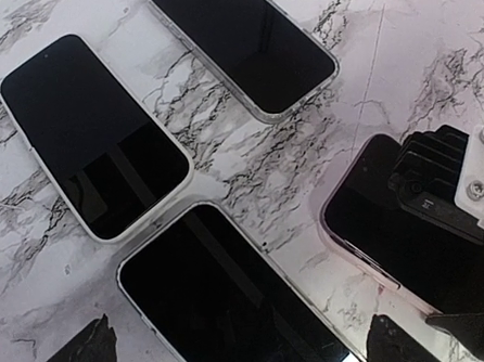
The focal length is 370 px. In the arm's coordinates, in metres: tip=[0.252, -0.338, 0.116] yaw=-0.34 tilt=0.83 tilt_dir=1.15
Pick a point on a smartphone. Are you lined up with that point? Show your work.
Smartphone: pixel (224, 310)
Spot straight below the gripper: (226, 320)
Offset right in the image ≈ -0.001 m
Offset up in the image ≈ 0.006 m
Image right, in the arm's axes = (cos(yaw), sin(yaw)) = (cos(-0.34), sin(-0.34)) = (0.943, -0.333)
Image up, in the arm's axes = (-sin(yaw), cos(yaw)) = (0.333, 0.943)
Move = offset right × image right + offset up × image up = -0.001 × (0.943, -0.333) + 0.006 × (0.333, 0.943) = (0.001, 0.006) m
New position = tip + move = (0.252, -0.338) + (0.001, 0.006) = (0.253, -0.332) m
Distance to move = √(0.001² + 0.006²) = 0.006 m
Lined up (within 0.02 m)? 0.006 < 0.02, so yes
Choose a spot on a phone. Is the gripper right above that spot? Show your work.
Phone: pixel (115, 165)
Spot straight below the gripper: (226, 320)
Offset right in the image ≈ -0.065 m
Offset up in the image ≈ 0.087 m
Image right, in the arm's axes = (cos(yaw), sin(yaw)) = (cos(-0.34), sin(-0.34)) = (0.943, -0.333)
Image up, in the arm's axes = (-sin(yaw), cos(yaw)) = (0.333, 0.943)
Move = offset right × image right + offset up × image up = -0.065 × (0.943, -0.333) + 0.087 × (0.333, 0.943) = (-0.032, 0.104) m
New position = tip + move = (0.252, -0.338) + (-0.032, 0.104) = (0.220, -0.234) m
Distance to move = √((-0.032)² + 0.104²) = 0.109 m
Lined up (within 0.02 m)? 0.109 ≥ 0.02, so no
